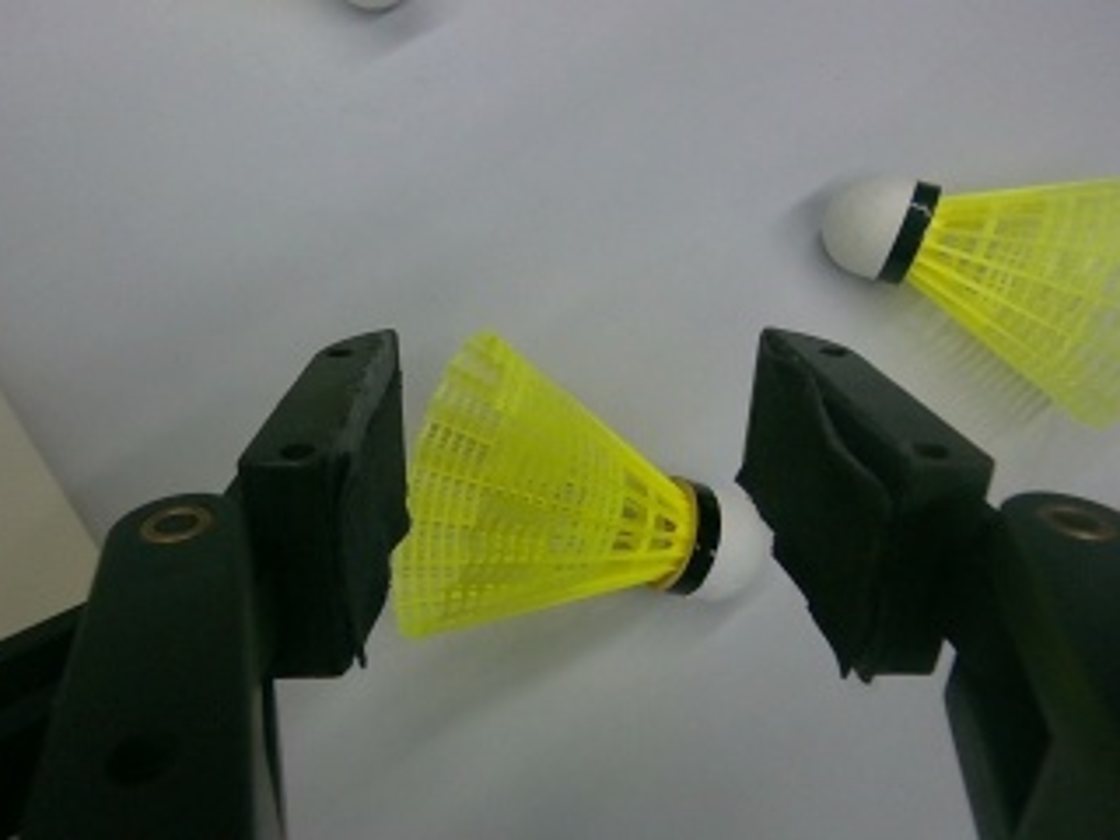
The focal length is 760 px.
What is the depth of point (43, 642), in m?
0.070
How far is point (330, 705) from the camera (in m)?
0.177
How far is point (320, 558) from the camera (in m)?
0.079
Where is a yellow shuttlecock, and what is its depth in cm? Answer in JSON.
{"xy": [1083, 271], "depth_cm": 17.4}
